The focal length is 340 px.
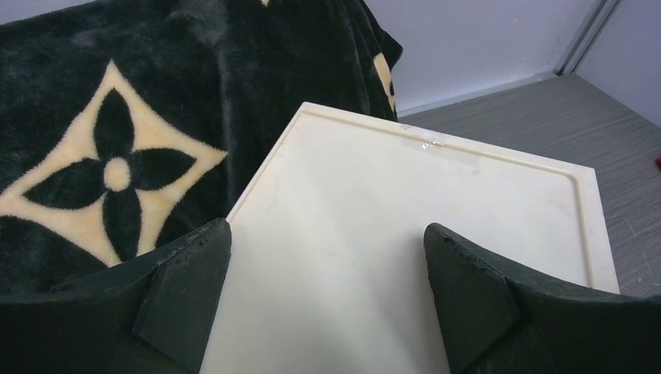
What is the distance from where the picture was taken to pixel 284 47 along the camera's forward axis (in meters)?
0.280

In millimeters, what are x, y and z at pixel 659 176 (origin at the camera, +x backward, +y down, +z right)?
(-526, -20, 519)

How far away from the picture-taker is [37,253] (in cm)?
21.9

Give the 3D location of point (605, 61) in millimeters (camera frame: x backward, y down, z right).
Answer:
(-659, -252, 544)

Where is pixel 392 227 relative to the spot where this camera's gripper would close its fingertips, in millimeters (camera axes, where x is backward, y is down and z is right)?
(-4, 0, 31)

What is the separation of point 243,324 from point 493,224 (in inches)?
4.55

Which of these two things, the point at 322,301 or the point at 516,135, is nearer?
the point at 322,301

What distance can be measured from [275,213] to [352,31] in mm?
226

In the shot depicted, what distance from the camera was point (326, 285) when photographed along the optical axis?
13.9 centimetres

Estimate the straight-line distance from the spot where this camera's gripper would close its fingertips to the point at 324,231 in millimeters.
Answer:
5

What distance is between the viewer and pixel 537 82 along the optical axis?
701 millimetres

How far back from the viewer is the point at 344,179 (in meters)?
0.173

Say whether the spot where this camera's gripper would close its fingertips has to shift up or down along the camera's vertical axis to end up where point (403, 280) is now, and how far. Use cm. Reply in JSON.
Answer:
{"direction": "down", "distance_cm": 2.0}

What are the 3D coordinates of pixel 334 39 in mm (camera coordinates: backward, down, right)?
(-300, -134, 4)

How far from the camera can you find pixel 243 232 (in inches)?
6.13

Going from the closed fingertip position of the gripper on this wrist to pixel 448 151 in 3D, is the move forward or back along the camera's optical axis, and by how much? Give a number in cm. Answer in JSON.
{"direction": "forward", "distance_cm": 3.0}

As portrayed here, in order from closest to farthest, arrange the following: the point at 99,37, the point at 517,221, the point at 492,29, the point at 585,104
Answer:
1. the point at 517,221
2. the point at 99,37
3. the point at 492,29
4. the point at 585,104

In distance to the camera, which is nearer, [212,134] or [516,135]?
[212,134]

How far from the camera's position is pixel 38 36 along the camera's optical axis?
24.1 cm

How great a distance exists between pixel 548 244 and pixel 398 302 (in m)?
0.071

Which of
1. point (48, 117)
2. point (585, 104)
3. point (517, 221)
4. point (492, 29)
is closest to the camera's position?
point (517, 221)

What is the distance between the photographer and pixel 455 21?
537mm

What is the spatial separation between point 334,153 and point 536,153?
0.519 meters

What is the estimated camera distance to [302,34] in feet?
0.946

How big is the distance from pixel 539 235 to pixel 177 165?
23.2 cm

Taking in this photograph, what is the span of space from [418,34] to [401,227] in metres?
0.469

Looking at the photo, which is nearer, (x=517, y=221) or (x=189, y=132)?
(x=517, y=221)
